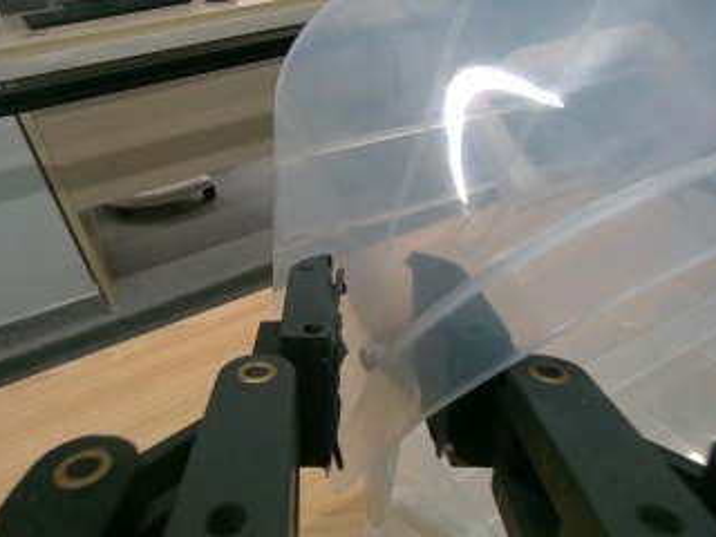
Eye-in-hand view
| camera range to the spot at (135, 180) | 50.2 in |
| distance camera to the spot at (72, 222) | 48.4 in |
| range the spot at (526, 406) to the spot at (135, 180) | 54.6 in |
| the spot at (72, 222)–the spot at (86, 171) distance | 5.7 in |
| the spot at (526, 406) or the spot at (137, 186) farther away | the spot at (137, 186) |
